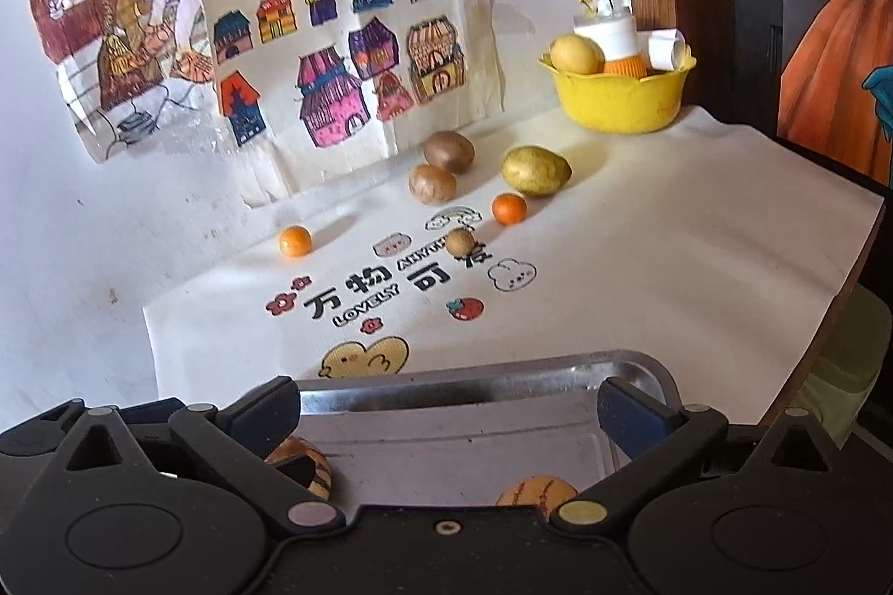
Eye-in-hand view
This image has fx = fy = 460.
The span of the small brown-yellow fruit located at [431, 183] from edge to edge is 5 centimetres.
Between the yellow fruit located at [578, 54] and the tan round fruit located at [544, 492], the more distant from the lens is the yellow fruit.
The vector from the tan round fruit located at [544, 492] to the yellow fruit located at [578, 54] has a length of 48 centimetres.
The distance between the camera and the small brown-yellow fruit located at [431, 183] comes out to 49 centimetres.
